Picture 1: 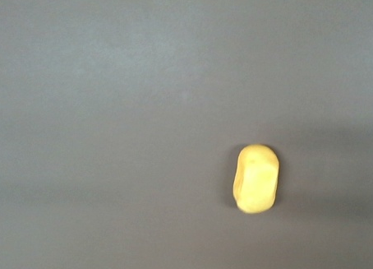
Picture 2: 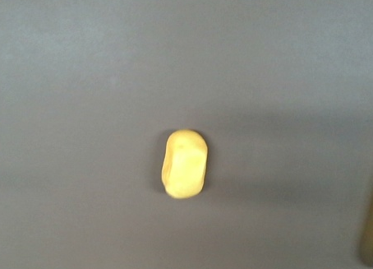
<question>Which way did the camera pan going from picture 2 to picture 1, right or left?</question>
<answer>left</answer>
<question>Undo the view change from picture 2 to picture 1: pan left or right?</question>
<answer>right</answer>
